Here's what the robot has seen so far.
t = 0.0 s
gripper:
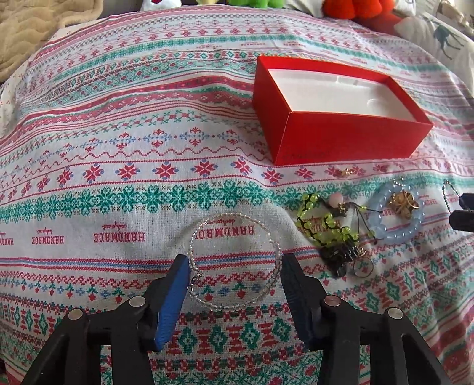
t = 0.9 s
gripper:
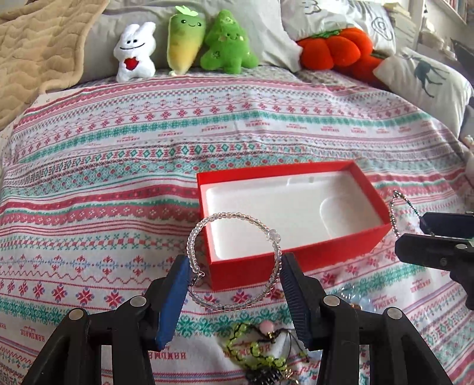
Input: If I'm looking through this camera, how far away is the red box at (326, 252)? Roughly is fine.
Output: 174 mm
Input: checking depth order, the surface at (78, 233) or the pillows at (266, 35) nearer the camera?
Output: the surface at (78, 233)
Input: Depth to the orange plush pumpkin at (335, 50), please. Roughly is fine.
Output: 588 mm
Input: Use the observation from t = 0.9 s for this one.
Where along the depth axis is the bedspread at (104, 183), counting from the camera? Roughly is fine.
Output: 247 mm
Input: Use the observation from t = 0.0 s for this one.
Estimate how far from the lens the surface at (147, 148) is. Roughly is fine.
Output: 168 mm
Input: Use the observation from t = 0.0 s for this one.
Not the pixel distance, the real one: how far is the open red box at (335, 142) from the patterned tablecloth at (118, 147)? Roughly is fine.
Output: 187 mm
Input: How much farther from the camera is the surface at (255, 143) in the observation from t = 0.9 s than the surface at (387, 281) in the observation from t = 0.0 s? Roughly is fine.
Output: 176 mm
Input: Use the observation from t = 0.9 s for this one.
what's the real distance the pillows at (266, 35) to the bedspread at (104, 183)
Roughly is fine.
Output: 666 mm
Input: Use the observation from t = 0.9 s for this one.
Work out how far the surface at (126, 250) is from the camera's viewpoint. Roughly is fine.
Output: 188 mm
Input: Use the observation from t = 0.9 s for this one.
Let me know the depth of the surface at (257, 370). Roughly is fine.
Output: 134 mm
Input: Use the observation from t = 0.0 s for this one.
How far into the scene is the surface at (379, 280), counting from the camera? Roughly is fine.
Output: 131 mm
